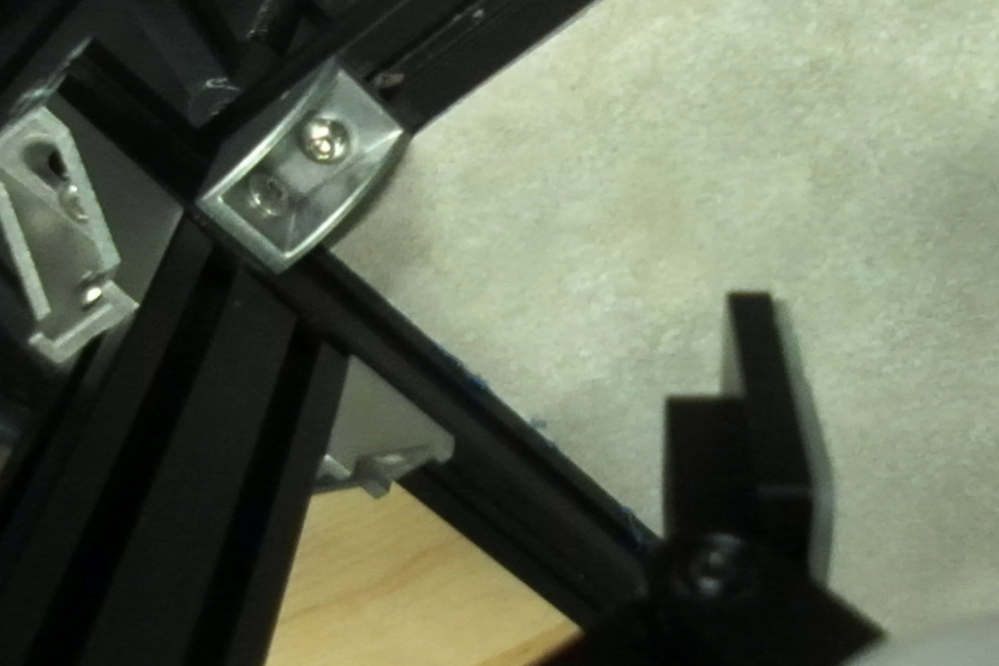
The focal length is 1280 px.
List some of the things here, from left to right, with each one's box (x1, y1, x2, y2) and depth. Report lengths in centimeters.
silver metal corner bracket: [195, 60, 407, 272], 22.5 cm
silver metal corner bracket: [316, 359, 455, 498], 23.4 cm

